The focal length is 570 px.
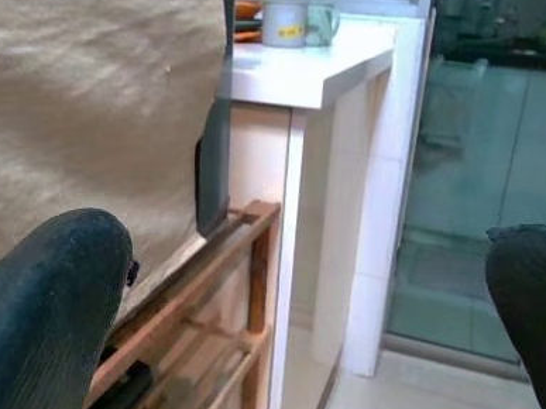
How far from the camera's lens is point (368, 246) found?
48.46 inches

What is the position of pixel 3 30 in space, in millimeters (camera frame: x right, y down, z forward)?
(-131, -85, 273)

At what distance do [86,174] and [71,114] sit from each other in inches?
1.69

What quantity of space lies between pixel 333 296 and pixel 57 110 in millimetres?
825

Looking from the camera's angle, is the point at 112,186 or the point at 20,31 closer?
the point at 20,31

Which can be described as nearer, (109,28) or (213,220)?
(109,28)

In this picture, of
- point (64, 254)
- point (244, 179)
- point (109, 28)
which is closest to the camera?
point (64, 254)

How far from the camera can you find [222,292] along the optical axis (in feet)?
2.49

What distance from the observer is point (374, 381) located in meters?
1.32

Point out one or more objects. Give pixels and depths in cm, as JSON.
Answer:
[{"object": "mug", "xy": [284, 24], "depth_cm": 99.0}]

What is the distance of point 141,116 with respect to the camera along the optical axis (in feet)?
1.29

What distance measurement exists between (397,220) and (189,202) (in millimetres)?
767

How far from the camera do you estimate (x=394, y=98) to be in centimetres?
112.8

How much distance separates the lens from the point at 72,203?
0.35 metres

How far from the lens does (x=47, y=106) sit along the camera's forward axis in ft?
1.02

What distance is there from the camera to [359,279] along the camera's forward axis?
1.26 m

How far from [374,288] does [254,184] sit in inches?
23.66

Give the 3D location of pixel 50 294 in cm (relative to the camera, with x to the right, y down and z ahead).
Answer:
(-2.8, 1.1, 7.1)
